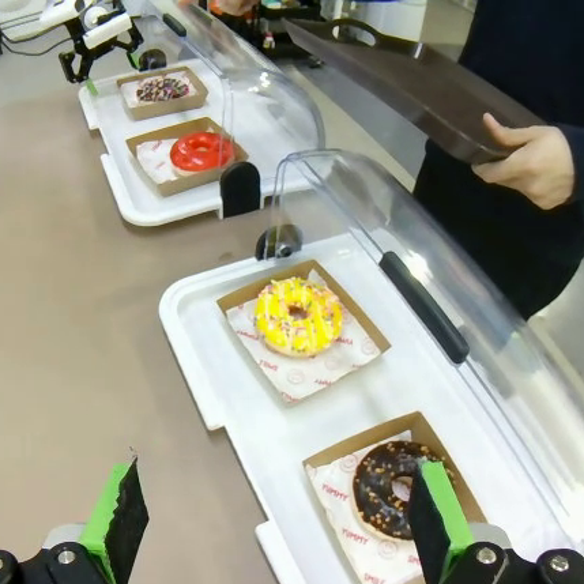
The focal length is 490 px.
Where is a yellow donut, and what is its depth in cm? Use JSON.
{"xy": [297, 313], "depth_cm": 51.3}
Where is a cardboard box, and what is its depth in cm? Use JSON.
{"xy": [411, 422], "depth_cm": 44.5}
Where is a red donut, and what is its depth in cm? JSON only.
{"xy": [200, 150], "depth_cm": 66.7}
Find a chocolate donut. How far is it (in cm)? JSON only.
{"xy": [394, 462], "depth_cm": 42.1}
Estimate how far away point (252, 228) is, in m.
0.63
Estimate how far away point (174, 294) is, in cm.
52.4
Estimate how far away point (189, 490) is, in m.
0.43
